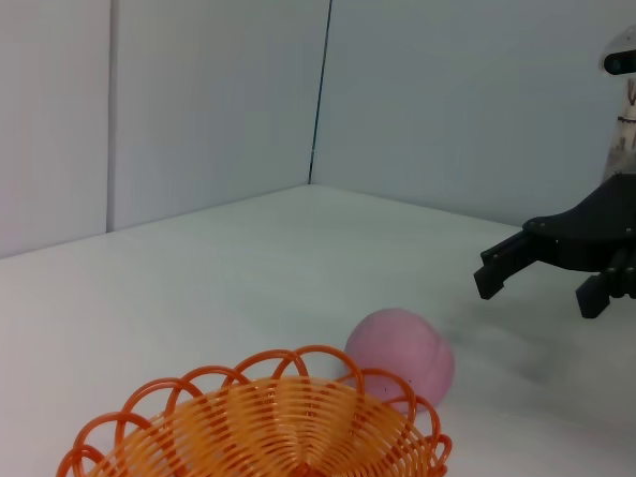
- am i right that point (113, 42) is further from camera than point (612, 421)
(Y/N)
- Y
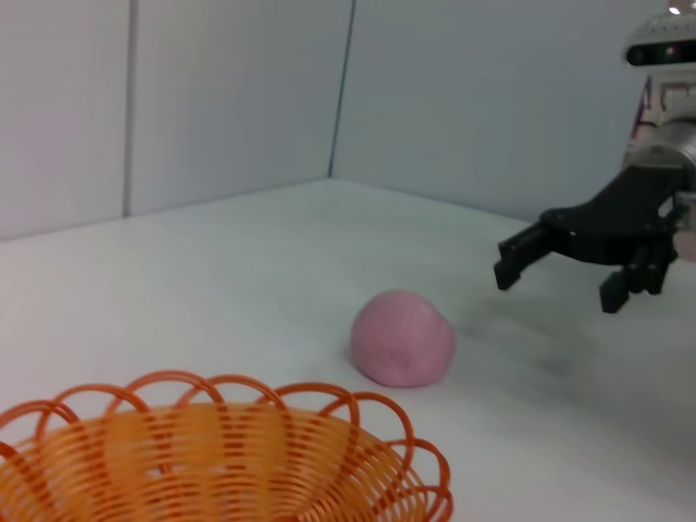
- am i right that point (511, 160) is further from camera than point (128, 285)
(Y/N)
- Y
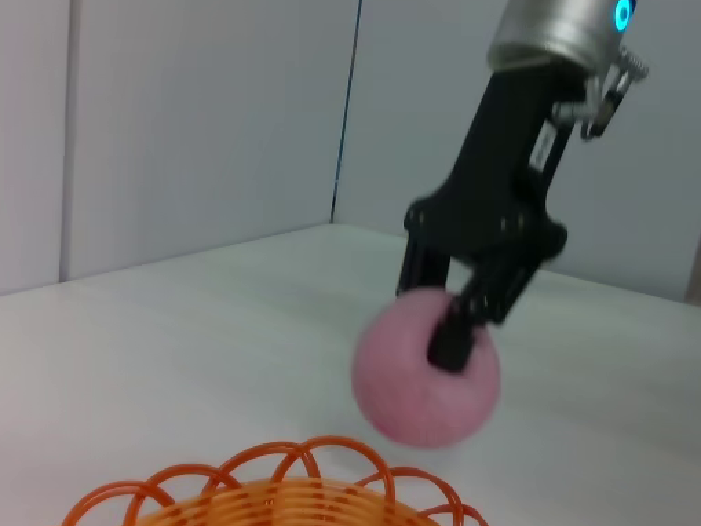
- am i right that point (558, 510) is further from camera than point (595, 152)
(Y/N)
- N
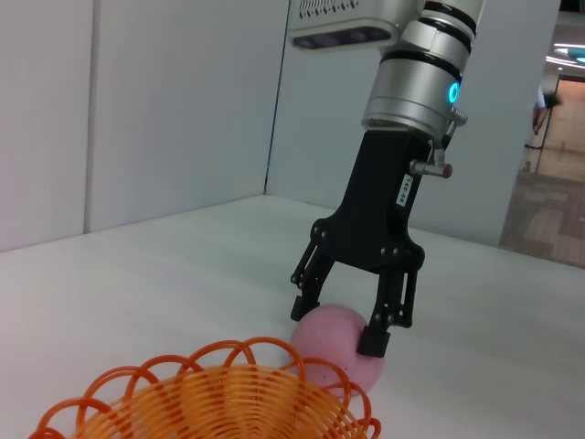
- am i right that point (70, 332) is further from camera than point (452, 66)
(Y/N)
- Y
